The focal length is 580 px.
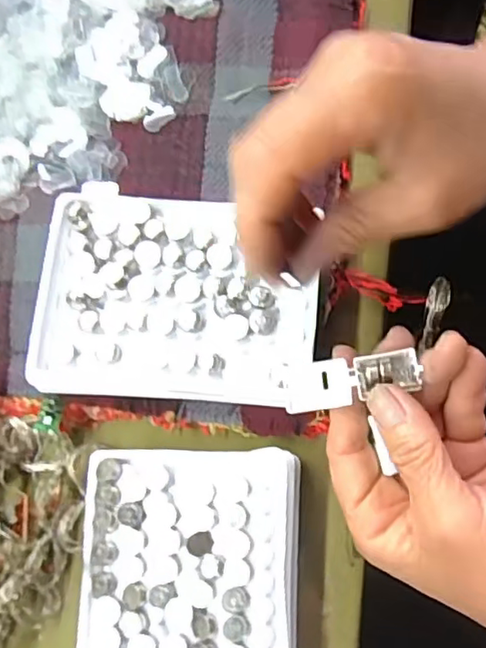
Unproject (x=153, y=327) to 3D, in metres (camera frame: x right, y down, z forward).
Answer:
(-0.038, 0.004, 0.284)

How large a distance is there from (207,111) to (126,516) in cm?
21.0

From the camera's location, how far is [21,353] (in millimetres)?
315

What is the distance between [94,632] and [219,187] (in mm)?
217

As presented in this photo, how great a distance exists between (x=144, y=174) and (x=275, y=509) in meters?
0.182

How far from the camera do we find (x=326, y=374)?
0.237 m

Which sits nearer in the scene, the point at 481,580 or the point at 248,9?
the point at 481,580

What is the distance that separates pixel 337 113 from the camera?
0.178 m

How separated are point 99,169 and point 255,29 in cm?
11.1

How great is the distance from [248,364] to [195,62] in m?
0.169

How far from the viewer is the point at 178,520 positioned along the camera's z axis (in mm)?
266

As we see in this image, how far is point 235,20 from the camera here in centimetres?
33.3

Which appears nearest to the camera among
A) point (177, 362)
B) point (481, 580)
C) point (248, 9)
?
point (481, 580)

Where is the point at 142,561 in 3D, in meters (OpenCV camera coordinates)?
(-0.043, 0.108, 0.265)

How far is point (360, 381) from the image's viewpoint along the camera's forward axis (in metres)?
0.232

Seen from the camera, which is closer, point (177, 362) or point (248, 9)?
point (177, 362)

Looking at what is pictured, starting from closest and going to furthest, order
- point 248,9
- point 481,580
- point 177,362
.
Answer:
point 481,580
point 177,362
point 248,9

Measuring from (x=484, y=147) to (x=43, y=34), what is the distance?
0.250m

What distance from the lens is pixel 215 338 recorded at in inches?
10.88

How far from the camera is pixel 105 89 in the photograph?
336 millimetres

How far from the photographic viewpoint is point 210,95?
1.077 ft

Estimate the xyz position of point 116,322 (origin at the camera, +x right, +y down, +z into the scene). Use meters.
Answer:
(-0.055, 0.001, 0.289)
